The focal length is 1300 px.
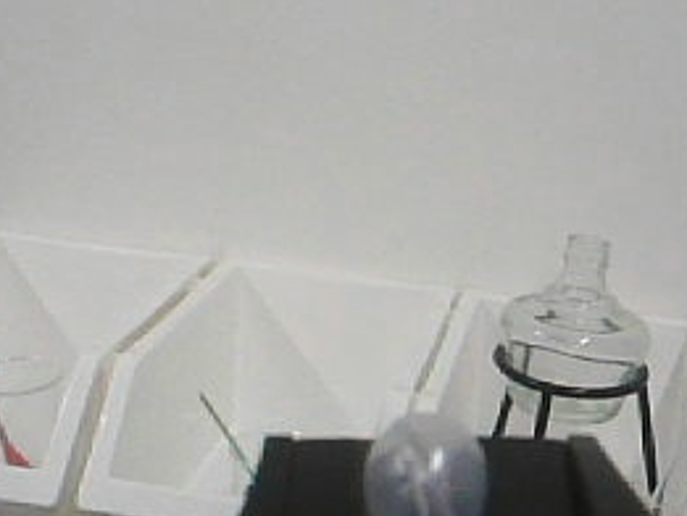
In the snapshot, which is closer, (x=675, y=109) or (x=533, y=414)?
(x=533, y=414)

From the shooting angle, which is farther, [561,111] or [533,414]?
[561,111]

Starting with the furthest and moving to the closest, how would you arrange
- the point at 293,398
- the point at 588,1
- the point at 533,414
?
the point at 293,398
the point at 588,1
the point at 533,414

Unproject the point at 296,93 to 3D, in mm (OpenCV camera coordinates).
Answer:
(-29, -102, 801)

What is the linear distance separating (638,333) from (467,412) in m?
0.118

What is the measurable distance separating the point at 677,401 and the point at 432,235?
18.3 cm

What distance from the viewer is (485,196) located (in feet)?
2.612

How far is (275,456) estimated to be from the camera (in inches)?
4.54

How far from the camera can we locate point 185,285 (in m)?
0.799

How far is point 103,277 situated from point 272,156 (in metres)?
0.138

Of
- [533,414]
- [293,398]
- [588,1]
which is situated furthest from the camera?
[293,398]

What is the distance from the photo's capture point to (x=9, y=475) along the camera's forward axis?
651 mm

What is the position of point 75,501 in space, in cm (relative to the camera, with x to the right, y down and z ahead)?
(-13.6, 12.4, 68.2)

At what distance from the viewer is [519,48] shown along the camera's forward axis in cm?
76.6

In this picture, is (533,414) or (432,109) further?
(432,109)

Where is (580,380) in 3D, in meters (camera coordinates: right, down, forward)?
(0.117, 0.061, 0.639)

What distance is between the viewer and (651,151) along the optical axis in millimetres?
767

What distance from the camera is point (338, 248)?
825mm

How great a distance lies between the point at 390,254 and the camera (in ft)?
2.687

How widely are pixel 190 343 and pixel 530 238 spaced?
216mm

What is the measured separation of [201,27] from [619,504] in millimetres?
727

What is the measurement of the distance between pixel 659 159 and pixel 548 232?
0.267ft

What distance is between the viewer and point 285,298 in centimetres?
82.9
